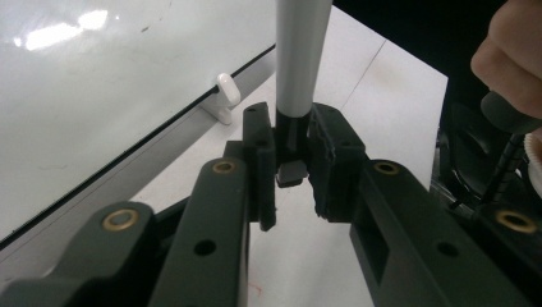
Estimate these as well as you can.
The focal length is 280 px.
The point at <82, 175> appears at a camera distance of 13 centimeters.
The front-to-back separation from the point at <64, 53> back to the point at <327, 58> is 20 centimeters.
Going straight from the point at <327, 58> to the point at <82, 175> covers 28 centimeters.
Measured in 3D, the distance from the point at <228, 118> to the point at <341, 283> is 14 centimeters.
